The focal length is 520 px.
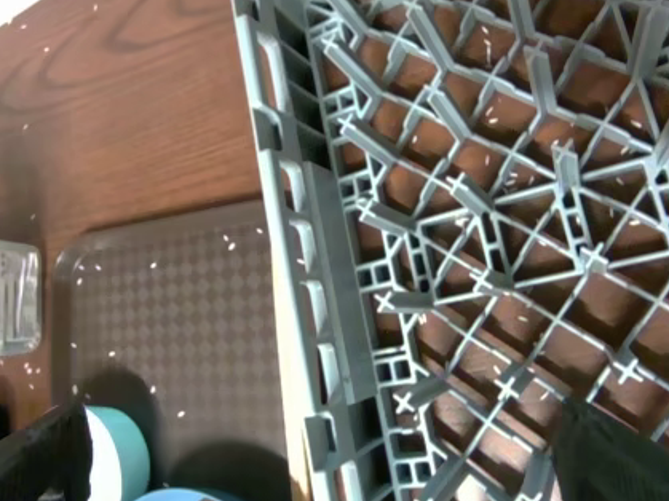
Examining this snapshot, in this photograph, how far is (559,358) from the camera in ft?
1.04

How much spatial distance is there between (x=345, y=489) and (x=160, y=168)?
33.4cm

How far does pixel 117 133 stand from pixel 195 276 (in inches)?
7.25

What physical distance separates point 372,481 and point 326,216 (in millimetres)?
176

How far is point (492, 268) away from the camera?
1.090 ft

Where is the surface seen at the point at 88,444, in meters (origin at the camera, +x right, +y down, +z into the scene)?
(-0.039, 0.031, 0.082)

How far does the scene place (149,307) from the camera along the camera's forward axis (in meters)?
0.47

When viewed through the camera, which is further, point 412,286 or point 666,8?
point 412,286

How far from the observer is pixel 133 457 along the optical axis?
1.422ft

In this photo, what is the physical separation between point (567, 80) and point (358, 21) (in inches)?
6.04

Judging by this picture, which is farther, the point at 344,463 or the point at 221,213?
the point at 221,213

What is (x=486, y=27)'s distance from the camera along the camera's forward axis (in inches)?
13.96

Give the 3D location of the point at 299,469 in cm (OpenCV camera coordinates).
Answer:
(-2.6, 16.5, 38.6)

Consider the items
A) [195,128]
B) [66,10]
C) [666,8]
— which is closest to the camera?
[666,8]

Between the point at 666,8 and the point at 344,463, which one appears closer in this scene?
the point at 666,8

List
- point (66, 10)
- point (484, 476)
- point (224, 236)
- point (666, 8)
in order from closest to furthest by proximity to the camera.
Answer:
point (666, 8), point (484, 476), point (224, 236), point (66, 10)

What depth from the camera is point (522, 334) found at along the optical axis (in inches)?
12.89

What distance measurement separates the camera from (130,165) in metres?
0.51

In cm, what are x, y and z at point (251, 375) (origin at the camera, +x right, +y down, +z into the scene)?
(-6.7, 10.1, 41.7)

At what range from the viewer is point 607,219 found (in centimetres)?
30.8

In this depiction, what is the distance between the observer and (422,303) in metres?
0.34

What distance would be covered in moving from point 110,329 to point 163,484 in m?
0.15

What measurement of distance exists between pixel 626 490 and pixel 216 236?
0.41 metres
